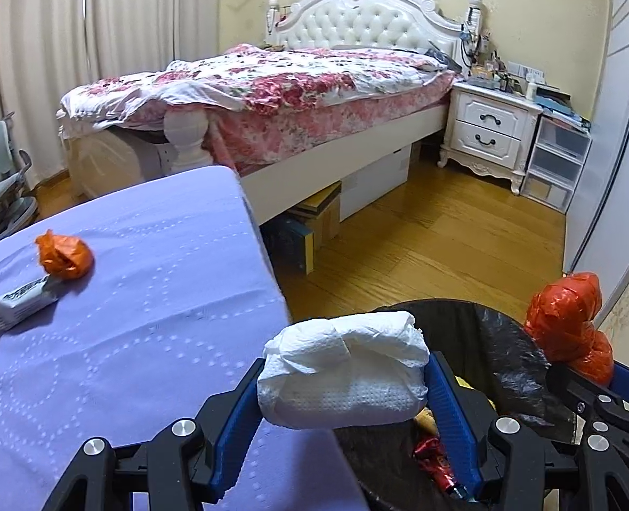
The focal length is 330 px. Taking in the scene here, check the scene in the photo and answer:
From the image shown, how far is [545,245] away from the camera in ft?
4.088

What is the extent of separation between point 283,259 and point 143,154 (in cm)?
59.9

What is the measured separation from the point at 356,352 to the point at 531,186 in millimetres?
1977

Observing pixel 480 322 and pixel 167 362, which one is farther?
pixel 480 322

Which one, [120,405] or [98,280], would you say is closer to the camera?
[120,405]

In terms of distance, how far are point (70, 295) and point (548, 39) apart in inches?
95.99

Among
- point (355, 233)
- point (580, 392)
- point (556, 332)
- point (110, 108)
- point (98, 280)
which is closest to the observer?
point (580, 392)

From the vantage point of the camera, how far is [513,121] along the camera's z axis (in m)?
1.442

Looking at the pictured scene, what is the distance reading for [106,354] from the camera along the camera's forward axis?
0.169 m

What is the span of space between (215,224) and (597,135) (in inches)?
72.22

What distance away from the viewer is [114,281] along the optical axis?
0.732ft

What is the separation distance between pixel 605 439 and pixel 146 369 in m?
0.206

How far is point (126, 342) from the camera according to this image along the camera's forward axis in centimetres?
17.7

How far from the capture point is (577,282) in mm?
124

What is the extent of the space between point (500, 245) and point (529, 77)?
1.291 metres

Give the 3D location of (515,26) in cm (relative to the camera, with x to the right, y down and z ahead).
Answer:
(122.6, -152.9, 141.8)

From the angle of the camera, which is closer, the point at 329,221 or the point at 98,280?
the point at 98,280

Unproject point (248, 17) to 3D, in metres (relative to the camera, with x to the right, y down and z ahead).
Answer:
(-0.728, -2.418, 2.623)

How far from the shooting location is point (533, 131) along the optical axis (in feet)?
4.604

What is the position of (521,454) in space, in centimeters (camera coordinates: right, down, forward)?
(4.6, 4.4, 5.3)

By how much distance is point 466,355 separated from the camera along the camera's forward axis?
1.159 feet

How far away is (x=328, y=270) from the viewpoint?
1.125 m

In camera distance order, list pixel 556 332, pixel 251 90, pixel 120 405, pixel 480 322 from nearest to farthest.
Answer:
pixel 556 332, pixel 120 405, pixel 480 322, pixel 251 90
